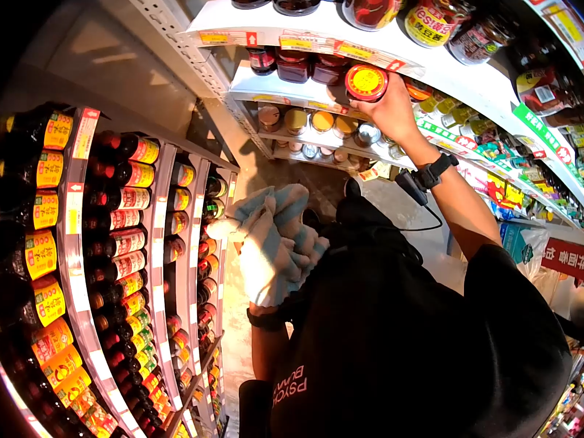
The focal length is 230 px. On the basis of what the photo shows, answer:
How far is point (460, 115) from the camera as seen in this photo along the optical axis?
377mm

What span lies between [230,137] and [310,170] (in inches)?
22.77

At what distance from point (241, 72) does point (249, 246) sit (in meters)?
0.431

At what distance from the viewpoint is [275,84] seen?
0.463 metres

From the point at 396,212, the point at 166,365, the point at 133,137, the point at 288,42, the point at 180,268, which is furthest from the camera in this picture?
the point at 396,212

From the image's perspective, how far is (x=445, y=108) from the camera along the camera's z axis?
1.278ft

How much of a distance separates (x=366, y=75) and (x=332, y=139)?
1.676ft

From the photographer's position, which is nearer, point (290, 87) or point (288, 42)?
point (288, 42)

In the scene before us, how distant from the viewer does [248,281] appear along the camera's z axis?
0.334 meters

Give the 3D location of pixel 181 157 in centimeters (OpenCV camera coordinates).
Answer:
(-46.0, -25.8, 83.0)

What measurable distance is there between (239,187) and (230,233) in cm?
107.1

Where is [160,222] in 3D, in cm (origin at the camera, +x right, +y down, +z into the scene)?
(-41.1, 0.4, 61.3)

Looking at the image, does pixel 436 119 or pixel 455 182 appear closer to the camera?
pixel 455 182

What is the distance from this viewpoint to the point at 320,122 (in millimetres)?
733

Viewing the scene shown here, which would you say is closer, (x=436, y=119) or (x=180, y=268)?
(x=436, y=119)

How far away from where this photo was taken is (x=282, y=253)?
0.338m

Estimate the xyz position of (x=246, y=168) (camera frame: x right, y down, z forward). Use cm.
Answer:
(-28.9, -31.3, 136.4)

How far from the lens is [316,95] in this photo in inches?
18.08

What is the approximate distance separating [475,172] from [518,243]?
875 mm

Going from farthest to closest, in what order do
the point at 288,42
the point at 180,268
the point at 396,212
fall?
the point at 396,212 > the point at 180,268 > the point at 288,42

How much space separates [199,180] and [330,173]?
0.758 m

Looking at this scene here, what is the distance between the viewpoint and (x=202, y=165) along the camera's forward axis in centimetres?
86.7

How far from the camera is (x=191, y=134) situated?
4.348 feet
